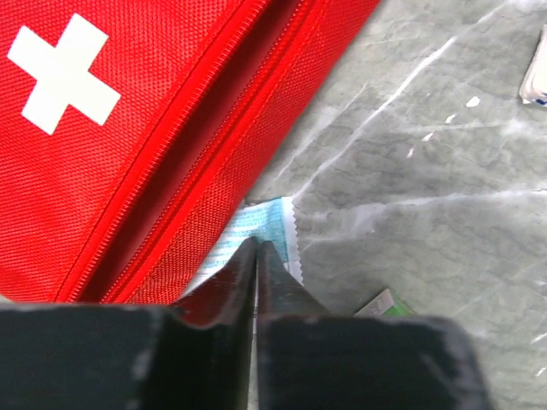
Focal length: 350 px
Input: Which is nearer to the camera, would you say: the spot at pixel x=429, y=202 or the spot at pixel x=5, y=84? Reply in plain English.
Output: Closer: the spot at pixel x=5, y=84
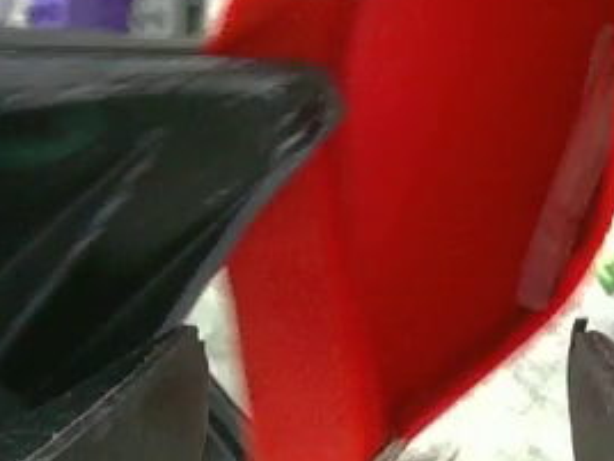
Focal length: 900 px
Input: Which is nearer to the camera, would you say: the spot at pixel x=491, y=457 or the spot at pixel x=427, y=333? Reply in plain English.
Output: Closer: the spot at pixel x=427, y=333
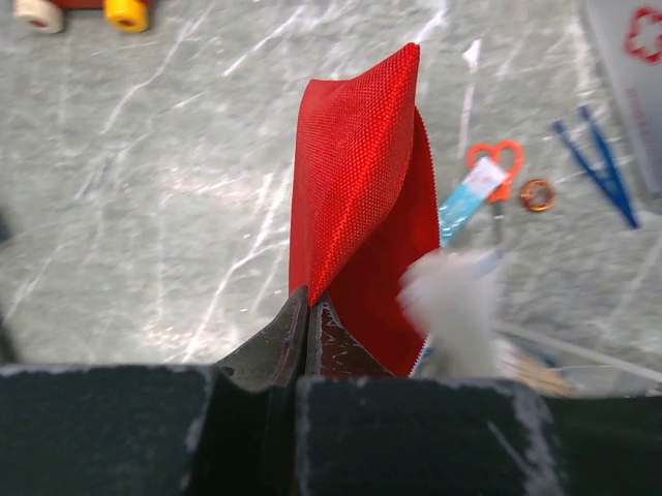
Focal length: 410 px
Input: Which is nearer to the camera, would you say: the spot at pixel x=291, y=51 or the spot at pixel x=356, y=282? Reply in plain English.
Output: Closer: the spot at pixel x=356, y=282
